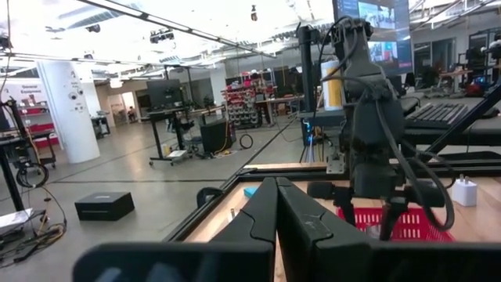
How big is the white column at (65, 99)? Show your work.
Real size ≈ 186.3 cm
Endpoints: (54, 61), (85, 160)
Size in pixels = sqrt((85 - 54)^2 + (160 - 61)^2) = 104 px
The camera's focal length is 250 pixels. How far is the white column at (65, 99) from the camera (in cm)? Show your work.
Depth = focal length * real size / size in pixels = 250 * 186.3 / 104 = 447.8 cm
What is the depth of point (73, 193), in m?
3.494
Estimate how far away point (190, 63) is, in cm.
521.1
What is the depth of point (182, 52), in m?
5.138
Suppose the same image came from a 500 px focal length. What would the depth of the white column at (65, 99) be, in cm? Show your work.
Depth = focal length * real size / size in pixels = 500 * 186.3 / 104 = 895.7 cm
